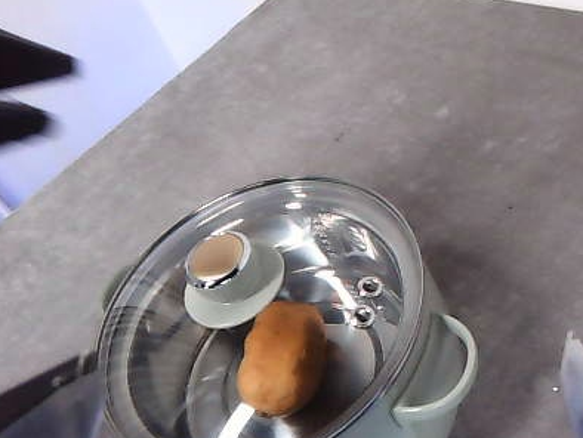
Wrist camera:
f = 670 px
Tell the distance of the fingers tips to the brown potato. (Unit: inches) Looks like 13.3 inches.
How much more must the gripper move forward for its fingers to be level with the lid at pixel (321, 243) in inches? Still 14.8 inches.
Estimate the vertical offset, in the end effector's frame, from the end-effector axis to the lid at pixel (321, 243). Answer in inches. You'd move 4.8 inches down.
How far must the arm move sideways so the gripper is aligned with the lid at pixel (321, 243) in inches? 0.5 inches to the left, roughly.
